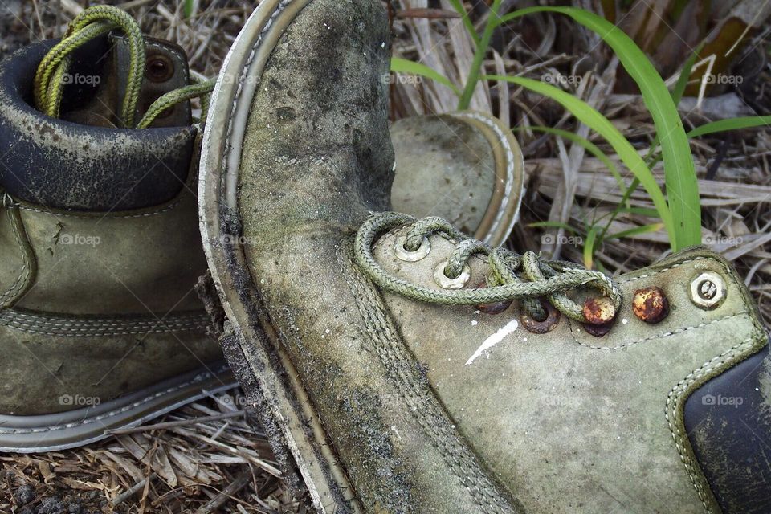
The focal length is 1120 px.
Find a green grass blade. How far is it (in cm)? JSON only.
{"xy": [660, 118], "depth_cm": 47.3}
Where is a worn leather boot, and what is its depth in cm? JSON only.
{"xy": [459, 172], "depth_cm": 54.7}
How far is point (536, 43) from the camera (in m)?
0.638
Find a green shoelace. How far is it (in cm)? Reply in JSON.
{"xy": [499, 279], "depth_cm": 41.0}
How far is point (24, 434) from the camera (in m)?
0.464
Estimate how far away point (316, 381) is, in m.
0.427
